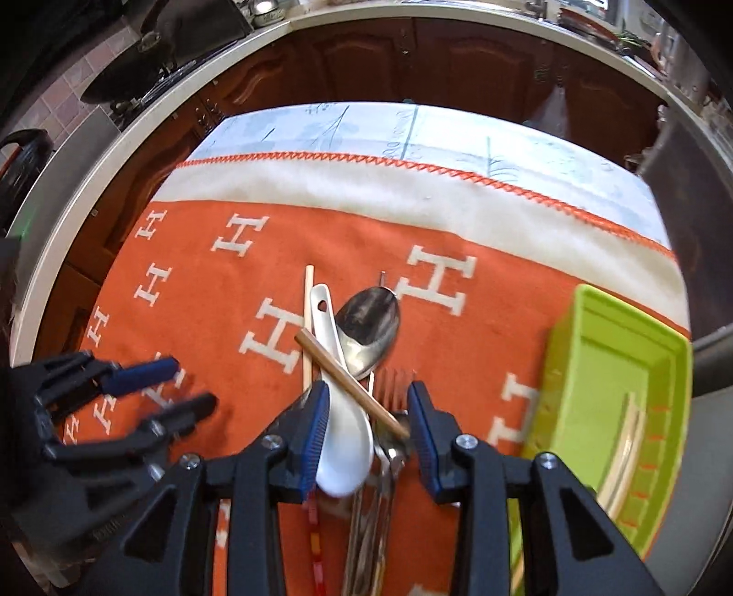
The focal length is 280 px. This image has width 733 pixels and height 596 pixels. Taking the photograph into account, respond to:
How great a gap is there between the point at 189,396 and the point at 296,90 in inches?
34.34

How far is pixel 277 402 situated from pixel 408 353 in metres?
0.090

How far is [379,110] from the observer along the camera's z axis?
11.11 inches

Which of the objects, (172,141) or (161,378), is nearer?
(161,378)

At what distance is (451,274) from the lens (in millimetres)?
183

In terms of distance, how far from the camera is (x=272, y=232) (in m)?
0.220

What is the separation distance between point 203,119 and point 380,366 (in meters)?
0.613

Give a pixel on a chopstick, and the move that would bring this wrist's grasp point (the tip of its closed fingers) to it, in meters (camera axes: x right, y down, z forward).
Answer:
(351, 385), offset (-0.010, 0.001, 0.018)

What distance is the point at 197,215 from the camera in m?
0.251

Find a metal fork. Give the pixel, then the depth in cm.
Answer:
(394, 390), 15.9 cm

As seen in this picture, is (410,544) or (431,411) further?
(410,544)

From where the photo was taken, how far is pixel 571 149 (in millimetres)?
227

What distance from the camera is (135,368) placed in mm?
127

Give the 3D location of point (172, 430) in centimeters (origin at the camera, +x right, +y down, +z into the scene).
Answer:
(-9.8, 5.7, 10.6)

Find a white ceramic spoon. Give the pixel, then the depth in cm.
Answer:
(341, 427), 14.5 cm

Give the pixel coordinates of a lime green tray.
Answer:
(614, 390)

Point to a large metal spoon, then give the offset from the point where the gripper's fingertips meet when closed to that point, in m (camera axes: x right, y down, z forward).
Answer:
(369, 330), offset (0.000, -0.028, 0.028)

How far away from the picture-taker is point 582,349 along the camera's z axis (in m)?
0.149

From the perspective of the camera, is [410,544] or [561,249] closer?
[410,544]

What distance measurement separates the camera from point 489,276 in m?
0.179

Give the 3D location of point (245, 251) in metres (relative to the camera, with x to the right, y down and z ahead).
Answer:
(-0.103, -0.054, 0.217)

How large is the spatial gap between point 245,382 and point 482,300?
0.170 metres
